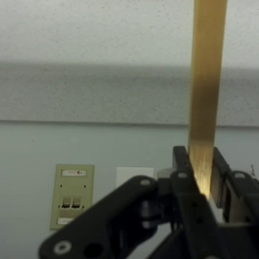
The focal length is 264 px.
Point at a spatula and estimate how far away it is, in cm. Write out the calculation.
Location: (207, 72)
Opposite edges: (190, 99), (217, 100)
Size in the image = sqrt((217 - 190)**2 + (100 - 99)**2) = 27 px
Real size ~ 1.3 cm
Distance from the camera = focal length * real size / size in the image = 264 * 1.3 / 27 = 12.7 cm
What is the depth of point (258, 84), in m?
0.51
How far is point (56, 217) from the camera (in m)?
0.48
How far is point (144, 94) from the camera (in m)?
0.52
